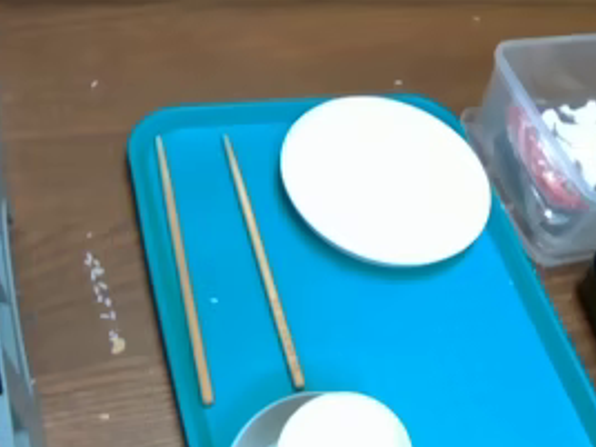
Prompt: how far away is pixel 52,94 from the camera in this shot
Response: 653 mm.

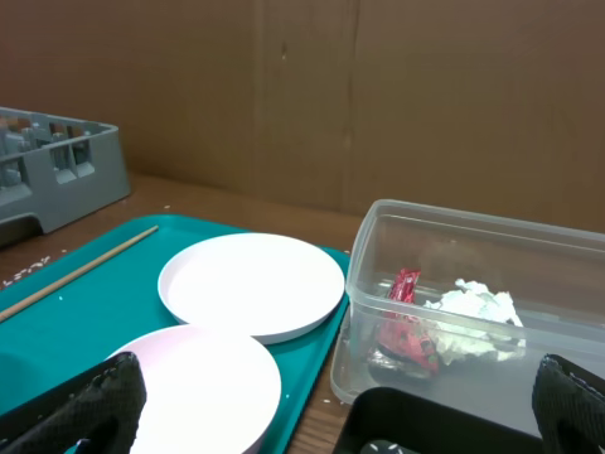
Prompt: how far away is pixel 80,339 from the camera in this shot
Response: 364 mm.

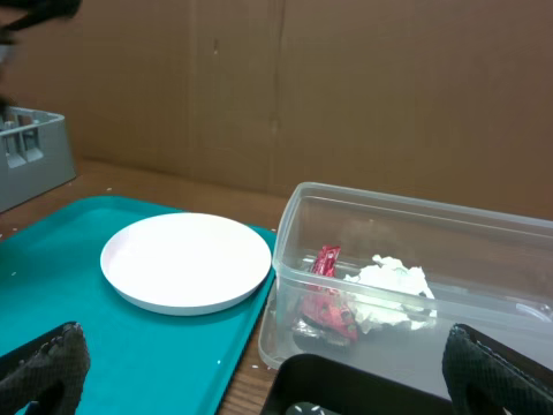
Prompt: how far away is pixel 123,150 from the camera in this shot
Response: 689 mm.

